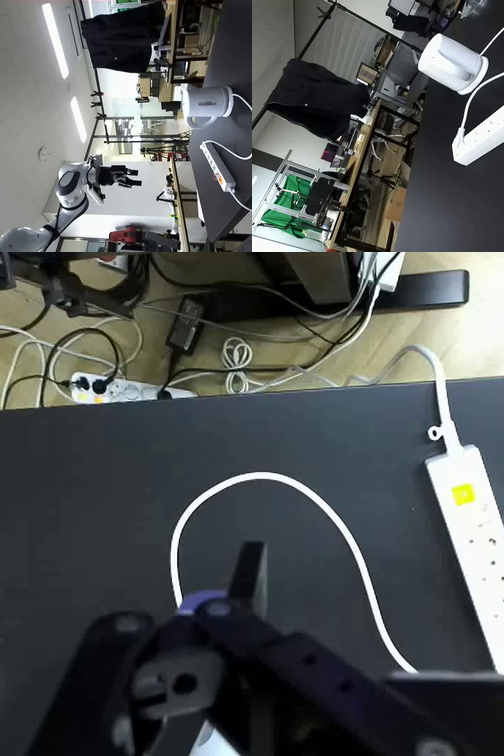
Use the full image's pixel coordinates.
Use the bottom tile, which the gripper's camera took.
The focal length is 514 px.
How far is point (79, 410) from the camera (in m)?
0.564
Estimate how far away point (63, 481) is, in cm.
58.2
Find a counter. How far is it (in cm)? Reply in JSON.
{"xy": [70, 518], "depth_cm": 59.0}
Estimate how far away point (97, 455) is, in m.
0.571
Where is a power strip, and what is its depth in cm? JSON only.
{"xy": [493, 570], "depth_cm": 51.4}
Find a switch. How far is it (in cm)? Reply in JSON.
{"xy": [464, 495], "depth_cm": 50.3}
